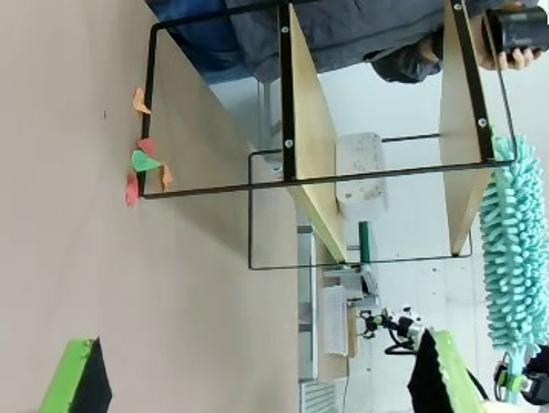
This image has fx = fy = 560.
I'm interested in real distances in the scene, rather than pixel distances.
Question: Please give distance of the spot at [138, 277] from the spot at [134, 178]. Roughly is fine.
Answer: about 97 mm

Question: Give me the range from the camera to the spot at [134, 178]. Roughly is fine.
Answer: about 535 mm

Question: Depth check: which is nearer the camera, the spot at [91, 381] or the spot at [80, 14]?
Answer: the spot at [91, 381]

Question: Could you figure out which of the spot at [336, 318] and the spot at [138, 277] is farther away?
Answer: the spot at [336, 318]

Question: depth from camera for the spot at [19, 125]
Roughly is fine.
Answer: about 363 mm

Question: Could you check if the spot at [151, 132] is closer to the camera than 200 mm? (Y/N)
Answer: N

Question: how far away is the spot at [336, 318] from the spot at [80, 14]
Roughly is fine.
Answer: about 1981 mm

